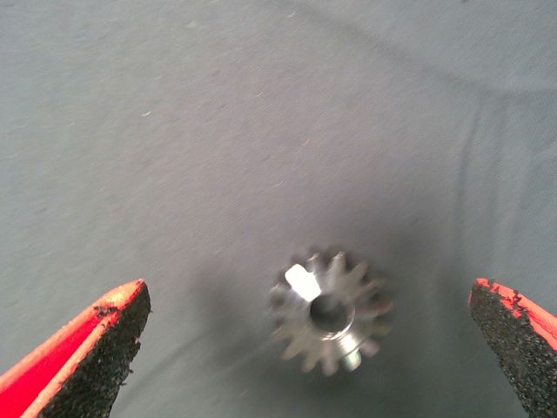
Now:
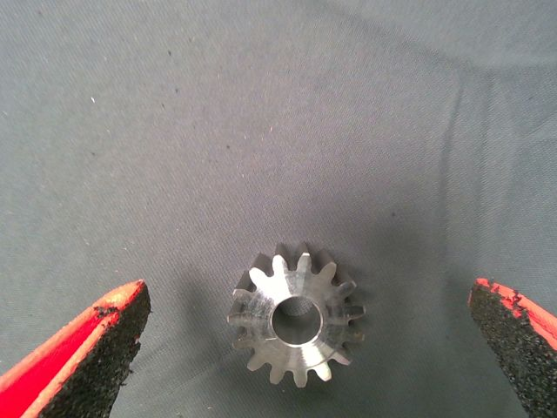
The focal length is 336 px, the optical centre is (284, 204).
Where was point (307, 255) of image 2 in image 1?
[341, 256]
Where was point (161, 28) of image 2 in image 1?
[209, 51]
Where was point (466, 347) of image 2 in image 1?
[479, 345]
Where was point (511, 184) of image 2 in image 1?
[523, 196]
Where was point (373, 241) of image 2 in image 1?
[396, 246]
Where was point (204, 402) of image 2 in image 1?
[238, 389]
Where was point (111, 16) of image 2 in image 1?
[166, 41]
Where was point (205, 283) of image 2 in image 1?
[243, 280]
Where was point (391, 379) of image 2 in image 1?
[409, 372]
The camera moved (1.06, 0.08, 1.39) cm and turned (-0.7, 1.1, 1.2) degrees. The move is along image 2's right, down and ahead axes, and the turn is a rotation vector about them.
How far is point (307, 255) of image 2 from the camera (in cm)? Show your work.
Same point in image 1: (341, 256)
Lens distortion: small
Without the rotation = (341, 256) rotated by (0.7, -1.1, -1.2) degrees = (335, 251)
Parallax in x = 335 - 307 = 28 px
Pixels from centre = 335 - 284 = 51 px
Depth = (focal length * move right - pixels from centre * move ahead) / parallax = (336 * 1.06 - 51 * 1.39) / 28 = (356.16 - 70.89) / 28 = 285.27 / 28 = 10.2 cm
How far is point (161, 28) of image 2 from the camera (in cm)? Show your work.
Same point in image 1: (209, 51)
Lens distortion: small
Without the rotation = (209, 51) rotated by (0.7, -1.1, -1.2) degrees = (198, 47)
Parallax in x = 198 - 161 = 37 px
Pixels from centre = 198 - 284 = -86 px
Depth = (focal length * move right - pixels from centre * move ahead) / parallax = (336 * 1.06 - (-86) * 1.39) / 37 = (356.16 - (-119.54)) / 37 = 475.7 / 37 = 12.9 cm
